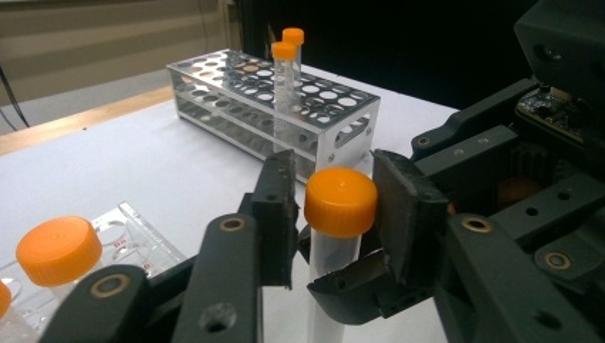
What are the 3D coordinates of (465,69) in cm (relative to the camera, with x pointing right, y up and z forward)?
(49.6, 30.9, 93.3)

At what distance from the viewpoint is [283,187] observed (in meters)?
0.081

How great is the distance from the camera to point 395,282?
0.094m

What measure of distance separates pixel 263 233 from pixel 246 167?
0.267 m

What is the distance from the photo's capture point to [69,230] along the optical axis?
0.101 meters

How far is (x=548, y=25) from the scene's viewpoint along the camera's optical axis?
105mm

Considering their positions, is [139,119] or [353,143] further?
[139,119]

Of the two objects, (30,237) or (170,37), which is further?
(170,37)

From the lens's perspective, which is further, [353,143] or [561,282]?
[353,143]

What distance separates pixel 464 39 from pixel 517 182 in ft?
3.130

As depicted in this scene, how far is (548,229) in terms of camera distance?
8.6 cm

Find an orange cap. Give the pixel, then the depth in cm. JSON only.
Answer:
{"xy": [341, 202], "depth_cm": 8.7}

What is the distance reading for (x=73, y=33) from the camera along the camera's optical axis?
1.271m

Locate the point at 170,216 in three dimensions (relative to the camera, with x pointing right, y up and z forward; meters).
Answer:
(-0.118, -0.040, 0.276)

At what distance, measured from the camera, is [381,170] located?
0.096 metres

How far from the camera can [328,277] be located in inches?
3.94

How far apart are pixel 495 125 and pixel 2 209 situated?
15.11 inches

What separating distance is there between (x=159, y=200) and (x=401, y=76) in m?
1.010
